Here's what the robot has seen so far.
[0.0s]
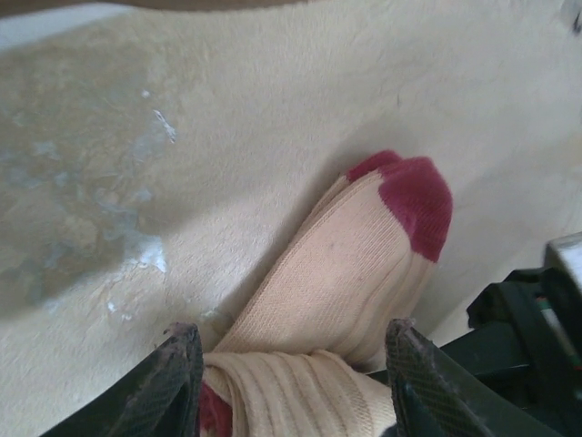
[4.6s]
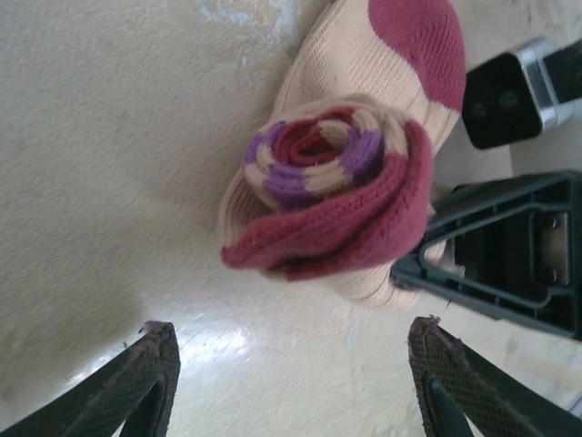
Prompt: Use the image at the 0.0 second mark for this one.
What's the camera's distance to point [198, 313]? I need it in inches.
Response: About 5.5 in from the camera.

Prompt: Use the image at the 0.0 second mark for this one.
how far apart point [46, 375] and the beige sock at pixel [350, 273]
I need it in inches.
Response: That's roughly 4.7 in.

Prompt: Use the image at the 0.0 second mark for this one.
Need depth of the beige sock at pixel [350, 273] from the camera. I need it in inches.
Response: That's 6.4 in.

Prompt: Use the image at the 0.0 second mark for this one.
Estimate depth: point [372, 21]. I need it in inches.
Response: Approximately 6.7 in.

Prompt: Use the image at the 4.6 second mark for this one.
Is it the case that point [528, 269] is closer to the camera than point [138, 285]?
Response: no

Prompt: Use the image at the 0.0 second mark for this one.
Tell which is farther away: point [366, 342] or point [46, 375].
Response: The farther one is point [366, 342].

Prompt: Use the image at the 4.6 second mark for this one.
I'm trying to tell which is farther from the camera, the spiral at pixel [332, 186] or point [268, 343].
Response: Point [268, 343] is more distant.

